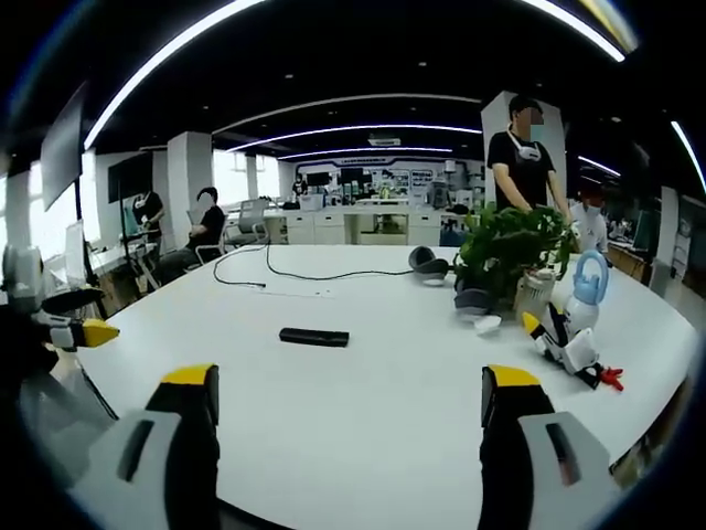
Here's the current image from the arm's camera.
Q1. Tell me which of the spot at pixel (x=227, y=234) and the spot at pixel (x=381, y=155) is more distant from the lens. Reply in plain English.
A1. The more distant is the spot at pixel (x=381, y=155).

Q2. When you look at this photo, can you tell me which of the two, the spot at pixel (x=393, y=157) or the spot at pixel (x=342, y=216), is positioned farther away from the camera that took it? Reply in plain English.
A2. It would be the spot at pixel (x=393, y=157).

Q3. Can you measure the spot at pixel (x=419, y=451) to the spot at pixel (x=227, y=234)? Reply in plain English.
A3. They're about 316 cm apart.

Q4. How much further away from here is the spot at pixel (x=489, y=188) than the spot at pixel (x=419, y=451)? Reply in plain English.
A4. It's 222 cm deeper.

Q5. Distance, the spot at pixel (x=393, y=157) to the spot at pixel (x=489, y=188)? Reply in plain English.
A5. Looks like 306 cm.

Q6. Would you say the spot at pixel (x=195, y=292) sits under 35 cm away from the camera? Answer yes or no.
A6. No

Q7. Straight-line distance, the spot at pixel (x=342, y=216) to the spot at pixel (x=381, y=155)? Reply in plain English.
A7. About 324 cm.

